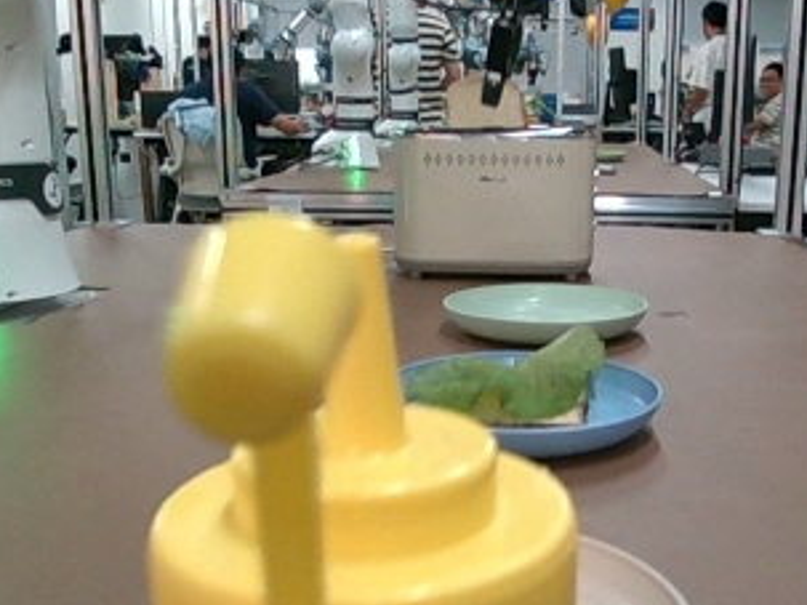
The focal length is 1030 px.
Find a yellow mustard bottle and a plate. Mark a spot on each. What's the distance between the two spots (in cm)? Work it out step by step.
Yellow mustard bottle: pixel (363, 582), depth ≈ 12.6 cm
Plate: pixel (512, 310), depth ≈ 101.8 cm
Offset in the image plane ≈ 7.3 cm
Depth offset = 101.8 − 12.6 = 89.2 cm
Total distance = √(offset in the image plane² + depth offset²) = √(7.3² + 89.2²) = 89.5 cm
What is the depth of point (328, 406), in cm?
13.7
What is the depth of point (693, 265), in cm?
138.4
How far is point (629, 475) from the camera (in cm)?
62.3
